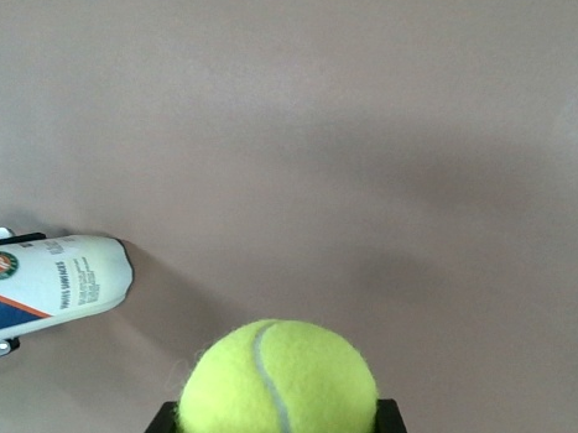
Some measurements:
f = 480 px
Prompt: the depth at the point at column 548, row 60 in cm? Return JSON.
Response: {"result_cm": 26.4}

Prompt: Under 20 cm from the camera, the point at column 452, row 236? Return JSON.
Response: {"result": false}

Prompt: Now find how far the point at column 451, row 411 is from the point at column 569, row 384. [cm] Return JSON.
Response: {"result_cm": 7.6}

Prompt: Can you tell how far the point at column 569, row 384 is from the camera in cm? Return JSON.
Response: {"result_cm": 26.9}

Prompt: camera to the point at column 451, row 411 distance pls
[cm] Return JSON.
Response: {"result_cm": 30.7}

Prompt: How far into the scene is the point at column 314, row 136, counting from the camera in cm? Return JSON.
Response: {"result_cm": 34.2}

